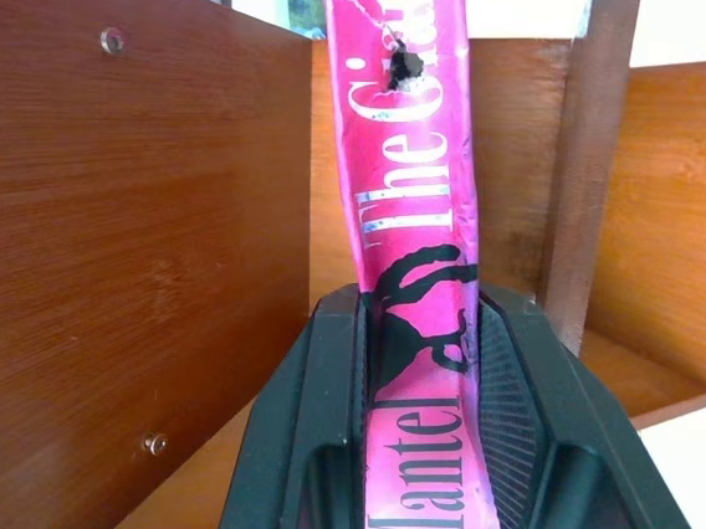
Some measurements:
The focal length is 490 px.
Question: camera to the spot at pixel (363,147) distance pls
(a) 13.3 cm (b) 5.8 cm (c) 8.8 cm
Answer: c

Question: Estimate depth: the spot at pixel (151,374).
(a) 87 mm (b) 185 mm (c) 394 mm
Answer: b

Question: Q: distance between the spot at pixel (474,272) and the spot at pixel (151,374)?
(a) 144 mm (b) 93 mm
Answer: a

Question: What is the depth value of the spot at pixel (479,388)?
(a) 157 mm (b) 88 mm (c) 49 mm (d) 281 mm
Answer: b

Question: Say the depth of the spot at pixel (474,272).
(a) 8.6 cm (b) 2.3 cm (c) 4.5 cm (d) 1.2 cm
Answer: a

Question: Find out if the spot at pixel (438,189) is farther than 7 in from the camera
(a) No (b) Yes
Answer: a

